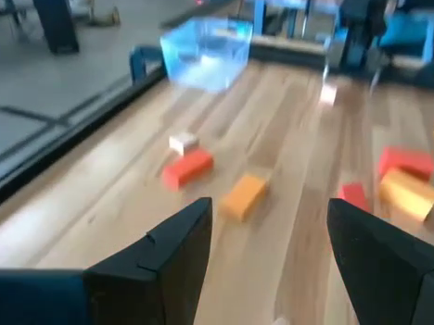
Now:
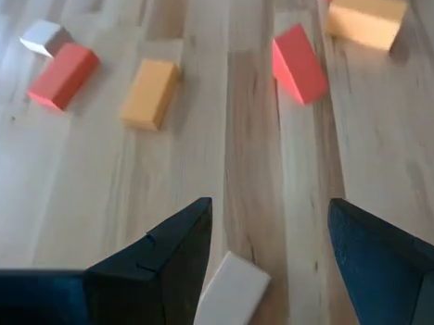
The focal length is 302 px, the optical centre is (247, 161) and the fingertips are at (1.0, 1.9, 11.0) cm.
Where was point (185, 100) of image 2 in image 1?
[266, 209]
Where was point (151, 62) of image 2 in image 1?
[249, 177]
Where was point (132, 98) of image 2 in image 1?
[231, 195]
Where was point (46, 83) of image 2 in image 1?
[177, 168]
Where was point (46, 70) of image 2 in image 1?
[179, 161]
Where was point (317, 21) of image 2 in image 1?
[372, 186]
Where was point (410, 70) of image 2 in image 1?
out of view
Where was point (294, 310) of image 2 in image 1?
out of view
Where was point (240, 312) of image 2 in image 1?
out of view
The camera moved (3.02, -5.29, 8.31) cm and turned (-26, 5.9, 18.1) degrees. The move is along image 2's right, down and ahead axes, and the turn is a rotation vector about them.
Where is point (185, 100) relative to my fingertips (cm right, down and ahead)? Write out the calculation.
In image 1: (266, 209)
Lens distortion: small
Without the rotation = (266, 209) rotated by (26, -5.9, -18.1) degrees = (227, 68)
Disparity in x = 227 - 185 = 42 px
Pixels from centre = 227 - 247 = -20 px
Depth = (focal length × move right - pixels from centre × move ahead) / disparity = (302 × 3.02 - (-20) × 8.31) / 42 = (912.04 - (-166.2)) / 42 = 1078.24 / 42 = 25.7 cm
Right of the camera = (x - centre x) × depth / focal length = (185 - 247) × 25.7 / 302 = -5.3 cm
Down from the camera = (y - centre y) × depth / focal length = (100 - 161) × 25.7 / 302 = -5.2 cm
From the fingertips = (right, down, depth) - fingertips = (-5.3, -5.2, 25.7) - (1.0, 1.9, 11.0) = (-6.3, -7.1, 14.7) cm
Would the fingertips close on that exact spot? no
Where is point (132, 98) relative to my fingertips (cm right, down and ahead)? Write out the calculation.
In image 1: (231, 195)
Lens distortion: small
Without the rotation = (231, 195) rotated by (26, -5.9, -18.1) degrees = (187, 64)
Disparity in x = 187 - 132 = 55 px
Pixels from centre = 187 - 247 = -60 px
Depth = (focal length × move right - pixels from centre × move ahead) / disparity = (302 × 3.02 - (-60) × 8.31) / 55 = (912.04 - (-498.6)) / 55 = 1410.64 / 55 = 25.6 cm
Right of the camera ≈ -9.9 cm
Down from the camera ≈ -5.4 cm
From the fingertips = (right, down, depth) - fingertips = (-9.9, -5.4, 25.6) - (1.0, 1.9, 11.0) = (-10.9, -7.3, 14.6) cm
Would the fingertips close on that exact spot? no
